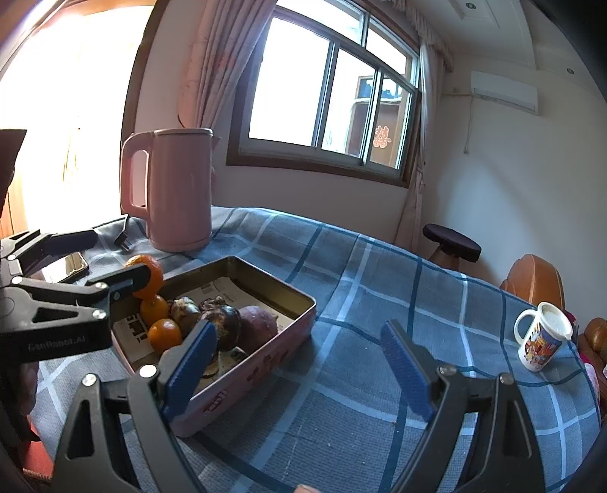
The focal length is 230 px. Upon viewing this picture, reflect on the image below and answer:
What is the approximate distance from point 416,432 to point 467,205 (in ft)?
8.316

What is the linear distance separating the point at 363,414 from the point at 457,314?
269 millimetres

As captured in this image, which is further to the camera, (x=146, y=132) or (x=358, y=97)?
(x=358, y=97)

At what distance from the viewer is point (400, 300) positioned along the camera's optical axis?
1.154 feet

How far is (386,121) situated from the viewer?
1.768 m

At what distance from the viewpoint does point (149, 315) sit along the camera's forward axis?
8.09 inches

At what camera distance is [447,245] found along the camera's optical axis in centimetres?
170.8

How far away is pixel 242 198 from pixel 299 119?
2.126 ft

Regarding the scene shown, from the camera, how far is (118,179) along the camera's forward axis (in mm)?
824

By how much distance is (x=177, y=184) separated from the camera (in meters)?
0.356

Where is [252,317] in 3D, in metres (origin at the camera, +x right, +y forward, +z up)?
(-0.041, 0.214, -0.055)

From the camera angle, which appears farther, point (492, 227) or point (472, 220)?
point (472, 220)

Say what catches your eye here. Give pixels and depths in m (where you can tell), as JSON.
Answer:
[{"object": "phone", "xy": [70, 265]}, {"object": "stool", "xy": [451, 242], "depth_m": 1.661}, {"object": "pink tin tray", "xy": [259, 288], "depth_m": 0.315}, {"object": "pink kettle", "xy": [170, 189], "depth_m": 0.355}, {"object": "printed mug", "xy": [542, 337]}]

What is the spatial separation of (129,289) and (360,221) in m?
1.963

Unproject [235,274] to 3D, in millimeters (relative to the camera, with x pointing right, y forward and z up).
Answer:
(-89, 332, -22)

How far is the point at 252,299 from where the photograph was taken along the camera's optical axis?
31.4cm

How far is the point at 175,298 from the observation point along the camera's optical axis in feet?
0.869

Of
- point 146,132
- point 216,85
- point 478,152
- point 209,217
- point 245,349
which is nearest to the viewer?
point 245,349
